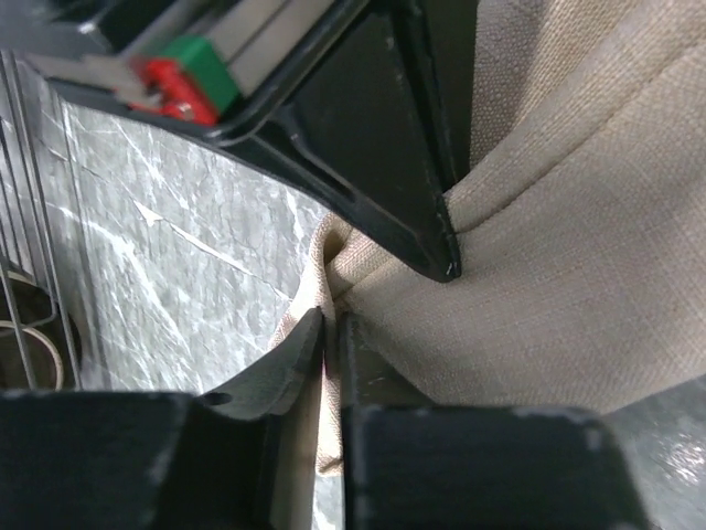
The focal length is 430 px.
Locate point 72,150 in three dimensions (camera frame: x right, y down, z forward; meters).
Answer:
(-0.179, -0.075, 0.274)

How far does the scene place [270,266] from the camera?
0.185m

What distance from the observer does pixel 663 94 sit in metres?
0.086

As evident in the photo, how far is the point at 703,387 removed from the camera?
0.101m

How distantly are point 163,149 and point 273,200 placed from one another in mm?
78

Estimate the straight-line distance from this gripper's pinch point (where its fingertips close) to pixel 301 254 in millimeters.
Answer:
35

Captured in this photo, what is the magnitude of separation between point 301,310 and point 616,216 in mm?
108

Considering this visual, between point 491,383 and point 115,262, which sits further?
point 115,262

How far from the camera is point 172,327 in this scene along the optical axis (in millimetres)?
254

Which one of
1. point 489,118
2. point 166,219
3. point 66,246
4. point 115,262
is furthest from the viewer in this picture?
point 66,246

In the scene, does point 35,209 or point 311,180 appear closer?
point 311,180

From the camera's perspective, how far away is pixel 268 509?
73 mm

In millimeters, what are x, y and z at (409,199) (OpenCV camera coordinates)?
(12, -14, 86)

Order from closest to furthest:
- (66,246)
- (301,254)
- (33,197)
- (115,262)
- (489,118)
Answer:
1. (489,118)
2. (301,254)
3. (115,262)
4. (33,197)
5. (66,246)

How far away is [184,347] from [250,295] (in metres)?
0.081

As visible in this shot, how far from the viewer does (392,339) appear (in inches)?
5.51

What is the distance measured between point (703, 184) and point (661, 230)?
0.46 inches

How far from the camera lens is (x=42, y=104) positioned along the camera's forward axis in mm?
282

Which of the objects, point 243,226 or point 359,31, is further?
point 243,226

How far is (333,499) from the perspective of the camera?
0.203m

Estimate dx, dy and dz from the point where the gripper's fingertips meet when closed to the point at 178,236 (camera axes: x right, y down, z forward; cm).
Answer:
(-8.4, -3.4, 7.4)

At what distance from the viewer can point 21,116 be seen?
282 millimetres

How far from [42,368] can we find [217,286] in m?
0.194

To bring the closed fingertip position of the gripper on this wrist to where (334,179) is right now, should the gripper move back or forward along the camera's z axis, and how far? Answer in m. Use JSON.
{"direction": "back", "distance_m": 0.049}

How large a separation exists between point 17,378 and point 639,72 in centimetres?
37.6

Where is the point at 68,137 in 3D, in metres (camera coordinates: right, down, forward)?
(-0.180, -0.083, 0.273)

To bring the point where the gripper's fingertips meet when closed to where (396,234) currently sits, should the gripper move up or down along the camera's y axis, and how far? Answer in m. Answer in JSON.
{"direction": "up", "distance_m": 0.026}
